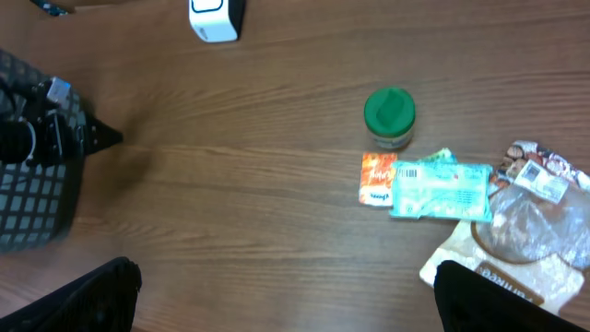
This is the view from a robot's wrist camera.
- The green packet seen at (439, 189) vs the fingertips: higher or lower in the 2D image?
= higher
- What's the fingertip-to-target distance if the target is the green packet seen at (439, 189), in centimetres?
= 35.0
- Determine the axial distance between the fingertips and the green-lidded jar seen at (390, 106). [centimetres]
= 31.7
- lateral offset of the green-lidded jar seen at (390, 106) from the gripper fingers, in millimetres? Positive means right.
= +127
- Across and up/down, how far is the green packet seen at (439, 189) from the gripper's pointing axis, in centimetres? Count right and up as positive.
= +19.0, -11.9
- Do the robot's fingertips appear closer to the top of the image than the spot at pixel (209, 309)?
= yes
